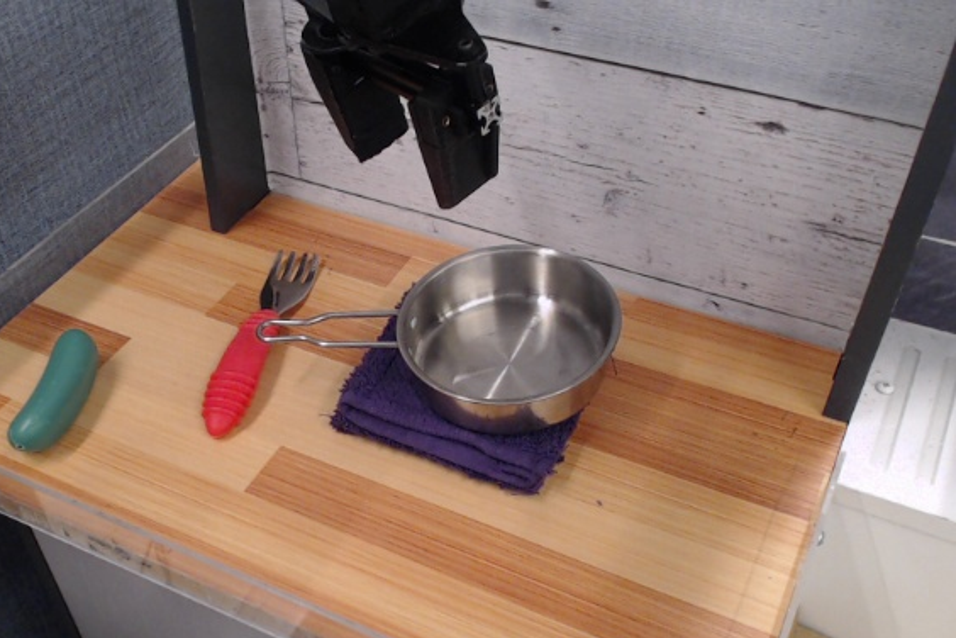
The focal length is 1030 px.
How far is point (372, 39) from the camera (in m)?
0.34
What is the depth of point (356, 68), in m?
0.38
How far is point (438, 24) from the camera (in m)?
0.34
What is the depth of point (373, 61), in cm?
36.9
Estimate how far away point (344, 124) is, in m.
0.40
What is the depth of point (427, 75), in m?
0.35
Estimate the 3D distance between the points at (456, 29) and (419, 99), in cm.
2.5
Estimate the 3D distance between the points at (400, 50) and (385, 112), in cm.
7.4
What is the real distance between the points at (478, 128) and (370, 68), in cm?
5.9
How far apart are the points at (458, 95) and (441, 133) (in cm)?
1.3
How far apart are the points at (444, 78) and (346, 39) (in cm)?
4.0
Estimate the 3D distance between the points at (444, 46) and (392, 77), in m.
0.04
